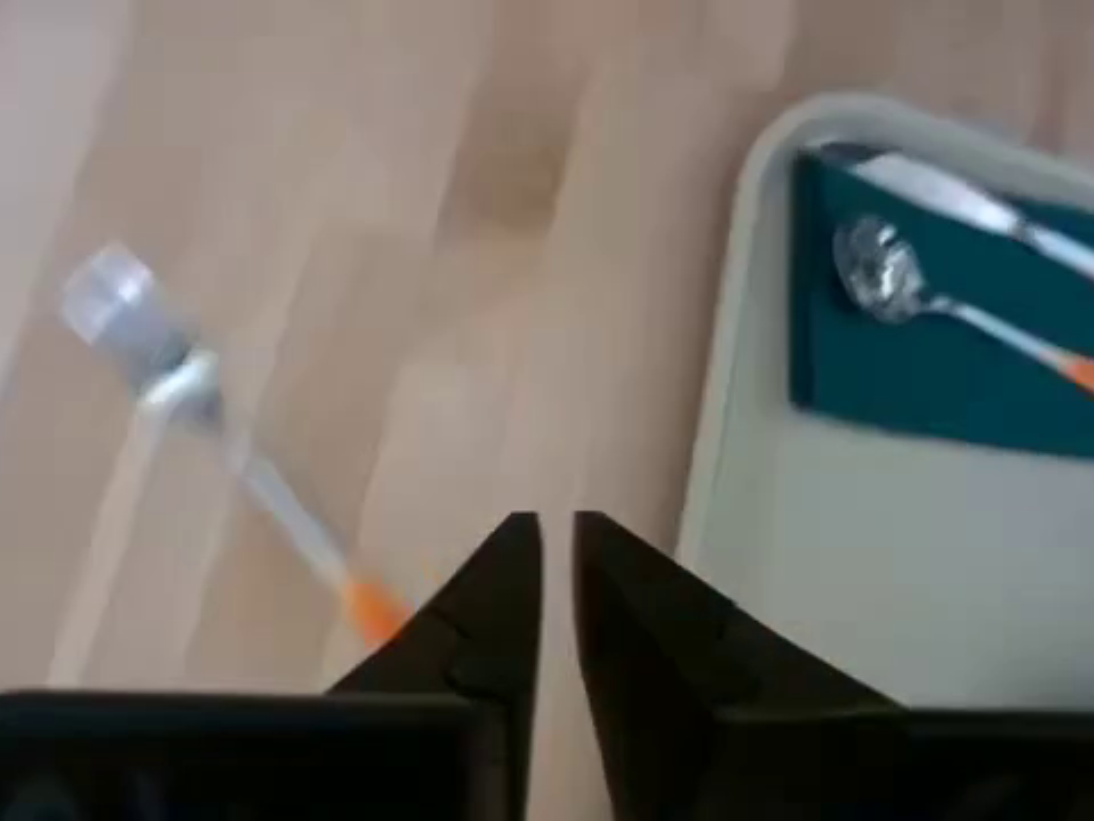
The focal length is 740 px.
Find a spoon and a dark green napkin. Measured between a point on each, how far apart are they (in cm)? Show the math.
Spoon: pixel (878, 265), depth ≈ 33.8 cm
Dark green napkin: pixel (919, 377), depth ≈ 34.4 cm
Gap in the image plane ≈ 5.6 cm
Depth gap = 34.4 - 33.8 = 0.6 cm
Distance = √(gap in the image plane² + depth gap²) = √(5.6² + 0.6²) = 5.6 cm
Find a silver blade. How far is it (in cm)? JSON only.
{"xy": [894, 172], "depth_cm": 34.7}
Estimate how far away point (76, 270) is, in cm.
28.5
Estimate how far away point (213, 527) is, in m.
0.281
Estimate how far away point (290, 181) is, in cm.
30.7
